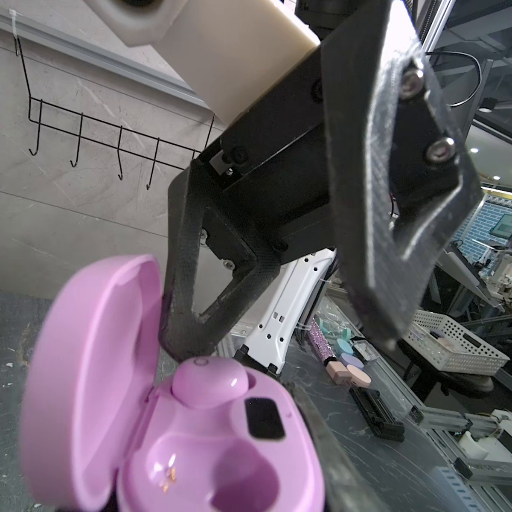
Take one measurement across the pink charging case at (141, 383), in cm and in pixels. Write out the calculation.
Physical size ≈ 5.7 cm
Opposite edges: (26, 383), (278, 383)
Apparent size = 278 - 26 = 252 px
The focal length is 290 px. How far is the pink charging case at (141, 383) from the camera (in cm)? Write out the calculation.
Distance = focal length * physical size / apparent size = 290 * 5.7 / 252 = 6.6 cm
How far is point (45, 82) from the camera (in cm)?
53.9
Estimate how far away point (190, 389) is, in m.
0.071
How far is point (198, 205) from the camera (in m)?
0.120
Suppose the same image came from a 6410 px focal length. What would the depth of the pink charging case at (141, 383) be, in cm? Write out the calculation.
Distance = focal length * physical size / apparent size = 6410 * 5.7 / 252 = 145.0 cm
